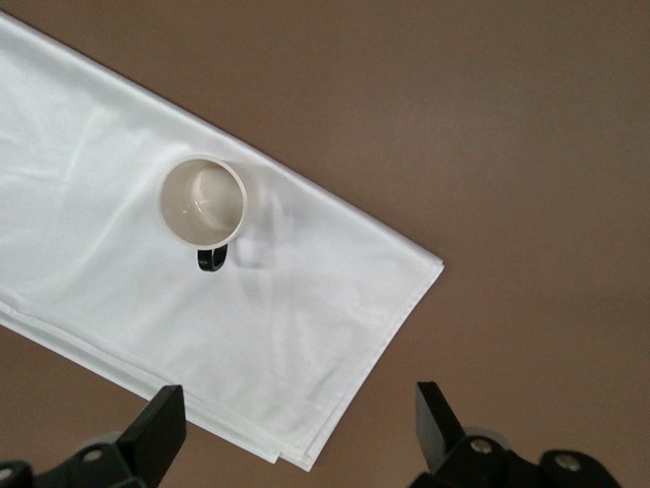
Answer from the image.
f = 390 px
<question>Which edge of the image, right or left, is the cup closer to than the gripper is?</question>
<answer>left</answer>
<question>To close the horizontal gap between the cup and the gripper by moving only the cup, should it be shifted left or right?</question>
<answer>right</answer>
